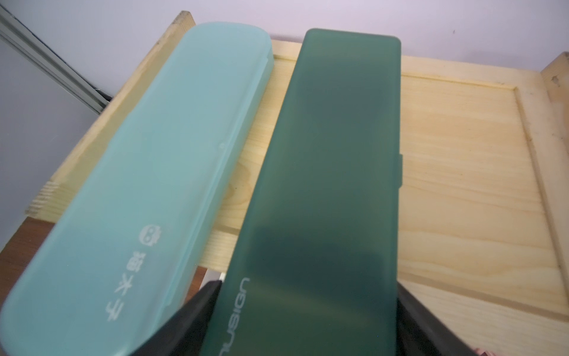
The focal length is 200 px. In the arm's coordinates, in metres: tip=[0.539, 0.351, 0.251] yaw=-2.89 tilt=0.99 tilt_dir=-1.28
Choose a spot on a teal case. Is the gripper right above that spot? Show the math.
Teal case: at (101, 286)
Where the gripper would land: (294, 292)
Offset right in the picture ≈ -0.092 m
Offset up in the picture ≈ 0.002 m
Picture right, in the arm's axes = (cos(yaw), sin(yaw)) = (cos(-2.89), sin(-2.89)) = (-0.969, -0.249)
Picture up, in the arm's axes = (-sin(yaw), cos(yaw)) = (0.249, -0.969)
Move = offset right × picture right + offset up × picture up = -0.092 × (-0.969, -0.249) + 0.002 × (0.249, -0.969) = (0.090, 0.021) m
Goal = tip + move = (0.539, 0.351) + (0.090, 0.021) = (0.629, 0.372) m
Length of the move = √(0.090² + 0.021²) = 0.092 m
Lined up (within 0.02 m)? 0.092 ≥ 0.02, so no
